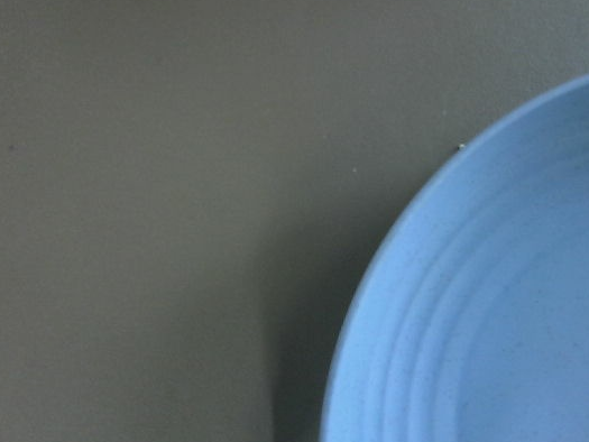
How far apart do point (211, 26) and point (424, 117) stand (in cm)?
7.5

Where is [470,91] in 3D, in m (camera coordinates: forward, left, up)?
(0.169, -0.058, 0.043)

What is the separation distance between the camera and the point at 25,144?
0.541 feet

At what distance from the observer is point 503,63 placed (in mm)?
169

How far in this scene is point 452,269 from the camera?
158 millimetres

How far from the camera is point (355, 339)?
5.42 inches

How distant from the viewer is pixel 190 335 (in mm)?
165

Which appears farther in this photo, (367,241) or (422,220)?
(367,241)

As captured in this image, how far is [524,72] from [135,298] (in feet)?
0.478

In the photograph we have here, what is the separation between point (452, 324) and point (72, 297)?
118 mm

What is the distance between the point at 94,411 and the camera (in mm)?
164

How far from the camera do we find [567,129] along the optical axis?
147 millimetres

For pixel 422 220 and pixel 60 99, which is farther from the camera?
pixel 60 99

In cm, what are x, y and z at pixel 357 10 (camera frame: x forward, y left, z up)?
(16.8, -2.0, 6.8)

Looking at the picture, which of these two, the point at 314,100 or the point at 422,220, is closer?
the point at 422,220

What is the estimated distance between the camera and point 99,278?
0.165 meters

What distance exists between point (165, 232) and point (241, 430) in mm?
66

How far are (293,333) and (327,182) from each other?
0.049 meters

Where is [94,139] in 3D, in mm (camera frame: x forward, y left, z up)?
(165, 62, 26)

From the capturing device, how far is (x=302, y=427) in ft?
0.545

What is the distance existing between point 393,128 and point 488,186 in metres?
0.036
